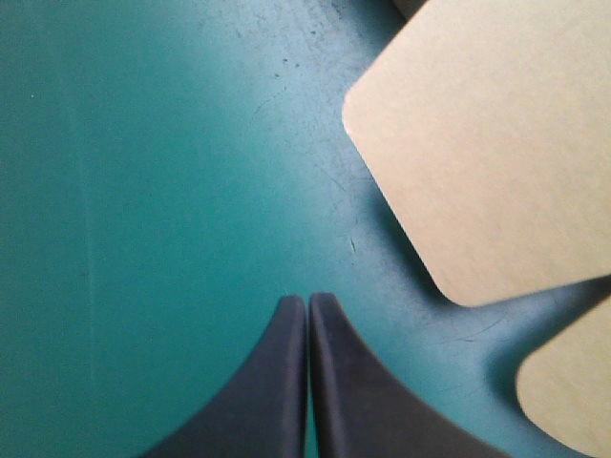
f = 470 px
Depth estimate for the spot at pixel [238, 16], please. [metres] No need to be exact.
0.37 metres
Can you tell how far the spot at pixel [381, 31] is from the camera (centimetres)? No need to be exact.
34 centimetres
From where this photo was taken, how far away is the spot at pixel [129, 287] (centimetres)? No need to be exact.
33 centimetres
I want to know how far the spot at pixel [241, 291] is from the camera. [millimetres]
313 millimetres
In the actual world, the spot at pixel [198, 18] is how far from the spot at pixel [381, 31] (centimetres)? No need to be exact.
14 centimetres
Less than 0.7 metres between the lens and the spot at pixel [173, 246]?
Yes
